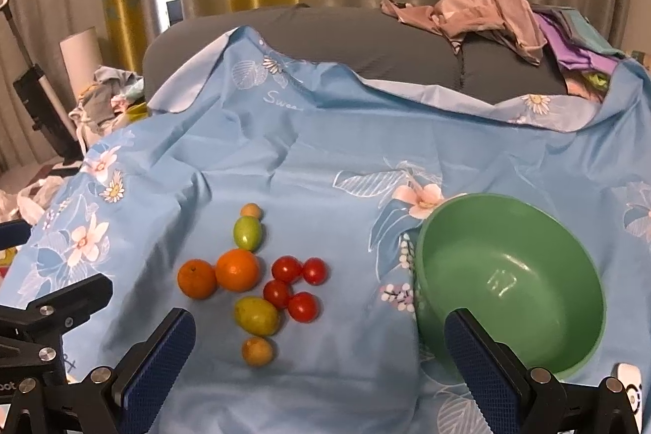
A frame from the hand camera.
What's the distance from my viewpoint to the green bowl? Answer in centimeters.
about 31.3 cm
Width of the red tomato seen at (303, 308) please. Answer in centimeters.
about 2.9 cm
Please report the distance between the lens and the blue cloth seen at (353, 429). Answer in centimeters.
about 20.0 cm
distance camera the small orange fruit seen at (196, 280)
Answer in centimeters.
about 28.4 cm
